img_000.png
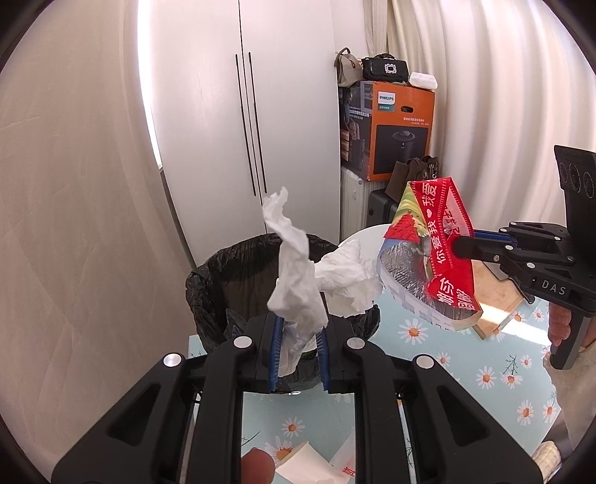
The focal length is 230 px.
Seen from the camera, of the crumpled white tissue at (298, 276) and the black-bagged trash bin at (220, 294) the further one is the black-bagged trash bin.
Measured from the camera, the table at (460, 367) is 312 mm away.
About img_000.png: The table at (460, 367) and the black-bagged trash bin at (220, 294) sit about 473 mm from each other.
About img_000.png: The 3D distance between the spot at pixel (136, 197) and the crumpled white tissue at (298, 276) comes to 841 mm.
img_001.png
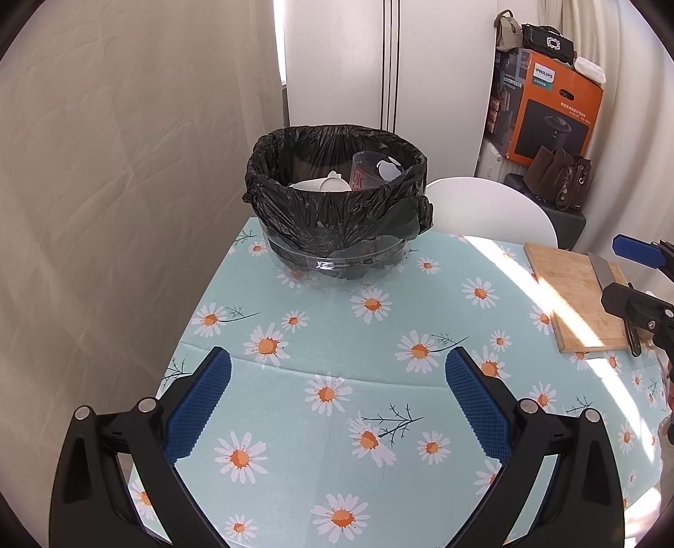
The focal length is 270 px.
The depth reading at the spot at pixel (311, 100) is 1109 mm.
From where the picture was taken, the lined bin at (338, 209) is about 266 mm away.
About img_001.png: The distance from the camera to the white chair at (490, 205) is 527 mm.
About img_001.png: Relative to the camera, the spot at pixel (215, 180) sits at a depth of 706 mm.
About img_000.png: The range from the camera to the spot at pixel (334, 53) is 923 mm.
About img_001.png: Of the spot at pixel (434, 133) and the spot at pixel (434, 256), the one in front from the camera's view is the spot at pixel (434, 256).
